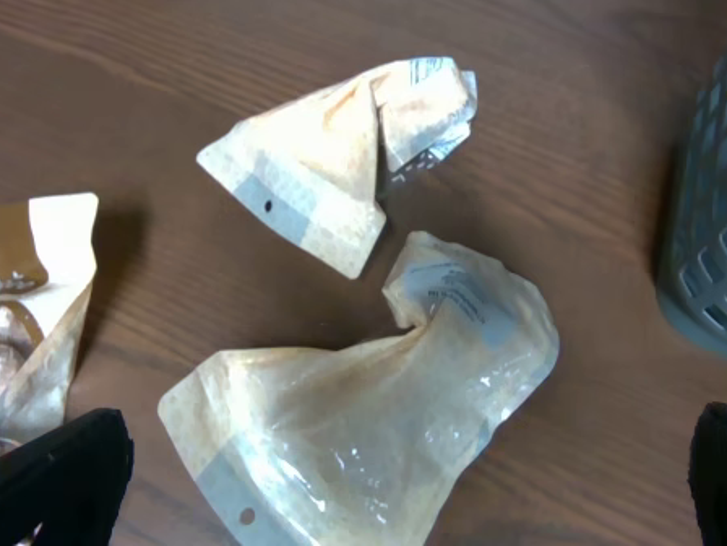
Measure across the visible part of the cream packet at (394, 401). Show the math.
Actual size ≈ 21.2 cm
Edge pixels: (216, 511), (547, 308)
Size in pixels = sqrt((547 - 216)^2 + (511 - 308)^2) = 388 px
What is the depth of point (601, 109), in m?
0.430
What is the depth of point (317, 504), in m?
0.263
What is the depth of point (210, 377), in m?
0.261
